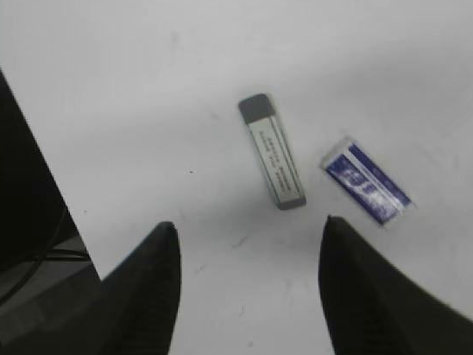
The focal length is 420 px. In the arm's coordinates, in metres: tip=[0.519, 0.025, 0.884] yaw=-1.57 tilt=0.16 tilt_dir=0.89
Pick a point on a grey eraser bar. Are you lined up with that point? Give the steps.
Grey eraser bar: pixel (272, 151)
Where the gripper would land: (271, 153)
Offset right in the picture: about 0.001 m
Offset up in the picture: about 0.001 m
Picture right, in the arm's axes = (cos(yaw), sin(yaw)) = (cos(-1.57), sin(-1.57)) = (0.001, -1.000)
Picture up, in the arm's axes = (-sin(yaw), cos(yaw)) = (1.000, 0.001)
Move = offset right * picture right + offset up * picture up = 0.001 * (0.001, -1.000) + 0.001 * (1.000, 0.001) = (0.001, -0.001) m
Target = tip + move = (0.519, 0.025) + (0.001, -0.001) = (0.520, 0.024) m
Distance to move = sqrt(0.001^2 + (-0.001)^2) = 0.001 m
Lined up (within 0.02 m)? 0.001 < 0.02, so yes
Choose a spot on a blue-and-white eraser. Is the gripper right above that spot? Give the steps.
Blue-and-white eraser: pixel (367, 182)
Where the gripper would land: (271, 153)
Offset right in the picture: about 0.049 m
Offset up in the picture: about -0.013 m
Picture right, in the arm's axes = (cos(yaw), sin(yaw)) = (cos(-1.57), sin(-1.57)) = (0.001, -1.000)
Picture up, in the arm's axes = (-sin(yaw), cos(yaw)) = (1.000, 0.001)
Move = offset right * picture right + offset up * picture up = 0.049 * (0.001, -1.000) + (-0.013) * (1.000, 0.001) = (-0.013, -0.049) m
Target = tip + move = (0.519, 0.025) + (-0.013, -0.049) = (0.506, -0.024) m
Distance to move = sqrt((-0.013)^2 + (-0.049)^2) = 0.051 m
Lined up (within 0.02 m)? 0.051 >= 0.02, so no
